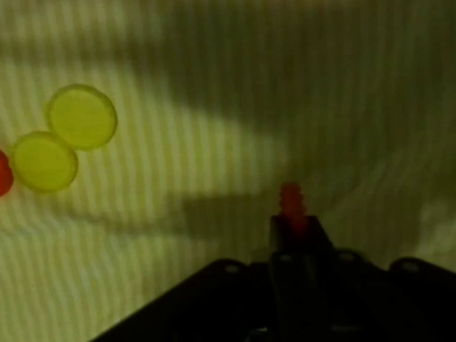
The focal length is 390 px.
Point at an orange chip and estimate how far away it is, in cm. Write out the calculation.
Position in the image: (291, 197)
Opposite edges: (280, 210), (305, 208)
Apparent size = sqrt((305 - 280)^2 + (210 - 208)^2) = 25 px
Real size ≈ 1.1 cm
Depth = focal length * real size / apparent size = 390 * 1.1 / 25 = 17.2 cm
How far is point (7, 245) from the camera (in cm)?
21.8
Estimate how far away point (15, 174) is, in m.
0.198
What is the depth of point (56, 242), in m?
0.220
